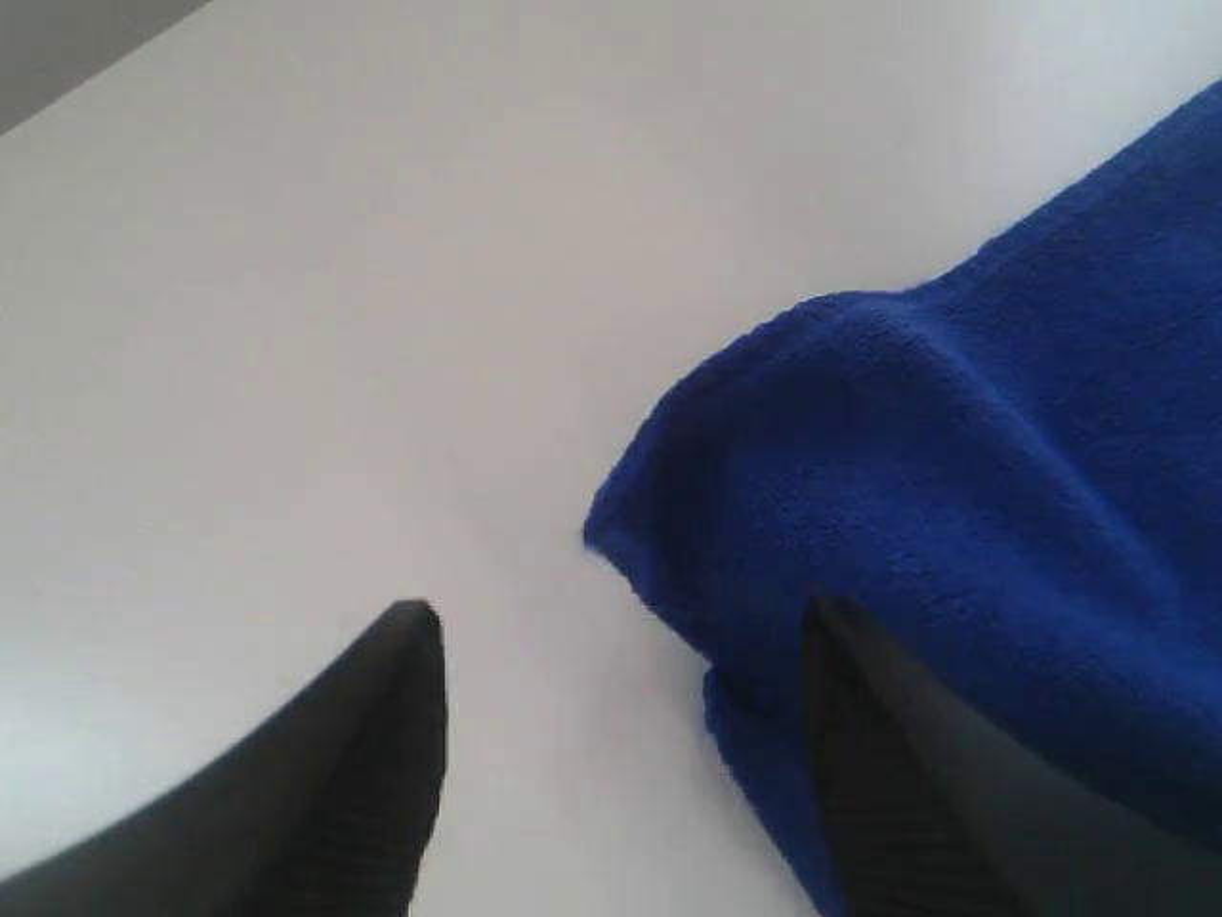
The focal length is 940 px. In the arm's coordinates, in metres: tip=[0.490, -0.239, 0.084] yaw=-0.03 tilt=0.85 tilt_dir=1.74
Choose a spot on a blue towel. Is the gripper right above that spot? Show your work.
Blue towel: pixel (978, 453)
Going straight down, the gripper lands at: (698, 747)
Gap right in the picture ≈ 0.059 m
Gap up in the picture ≈ 0.052 m
Picture right, in the arm's axes = (cos(yaw), sin(yaw)) = (cos(-0.03), sin(-0.03)) = (1.000, -0.030)
Picture up, in the arm's axes = (-sin(yaw), cos(yaw)) = (0.030, 1.000)
Move = gap right * picture right + gap up * picture up = 0.059 * (1.000, -0.030) + 0.052 * (0.030, 1.000) = (0.061, 0.050) m
Goal = tip + move = (0.490, -0.239) + (0.061, 0.050) = (0.551, -0.189) m
Length of the move = sqrt(0.061^2 + 0.050^2) = 0.079 m
Lined up (within 0.02 m)? 0.079 >= 0.02, so no
